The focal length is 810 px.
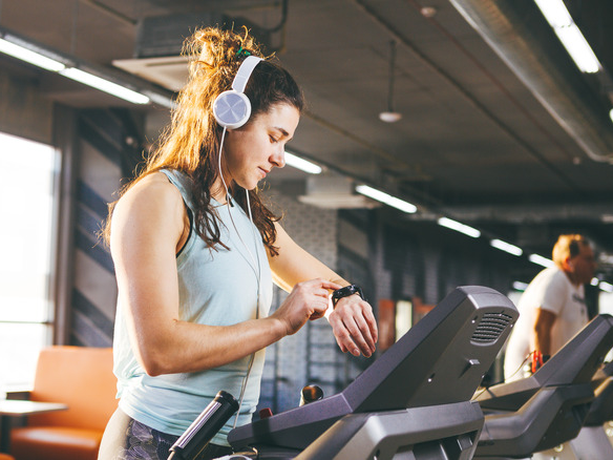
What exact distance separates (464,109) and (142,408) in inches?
326

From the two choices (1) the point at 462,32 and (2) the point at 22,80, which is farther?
(2) the point at 22,80

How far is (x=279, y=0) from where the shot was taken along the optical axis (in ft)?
19.2

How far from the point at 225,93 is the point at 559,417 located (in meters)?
1.54

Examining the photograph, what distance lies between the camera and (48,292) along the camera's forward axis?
26.5 ft

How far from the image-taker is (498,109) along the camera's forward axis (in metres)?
9.00

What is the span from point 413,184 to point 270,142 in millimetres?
13327

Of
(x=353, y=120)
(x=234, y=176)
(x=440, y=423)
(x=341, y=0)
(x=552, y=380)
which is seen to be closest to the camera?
(x=440, y=423)

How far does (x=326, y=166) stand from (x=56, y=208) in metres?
2.92

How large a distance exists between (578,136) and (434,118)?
2840mm

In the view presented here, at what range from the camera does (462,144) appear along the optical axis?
10811mm

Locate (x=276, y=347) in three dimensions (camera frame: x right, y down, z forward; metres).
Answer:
(-0.49, 1.90, 13.12)

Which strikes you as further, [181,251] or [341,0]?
[341,0]

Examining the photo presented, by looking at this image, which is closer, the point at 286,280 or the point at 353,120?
the point at 286,280

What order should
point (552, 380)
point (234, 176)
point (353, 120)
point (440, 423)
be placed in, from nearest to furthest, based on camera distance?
point (440, 423), point (234, 176), point (552, 380), point (353, 120)

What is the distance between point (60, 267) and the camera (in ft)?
26.7

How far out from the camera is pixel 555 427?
2.31m

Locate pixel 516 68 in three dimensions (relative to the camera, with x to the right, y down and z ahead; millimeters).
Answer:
(1259, -965, 4920)

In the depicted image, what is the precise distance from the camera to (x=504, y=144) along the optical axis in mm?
10742

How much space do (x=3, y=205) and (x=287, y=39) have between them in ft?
10.0

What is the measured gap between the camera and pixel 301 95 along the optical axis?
1331mm

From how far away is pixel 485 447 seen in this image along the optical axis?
2.04 meters

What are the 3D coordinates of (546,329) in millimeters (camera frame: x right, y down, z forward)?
(1223, 507, 4202)
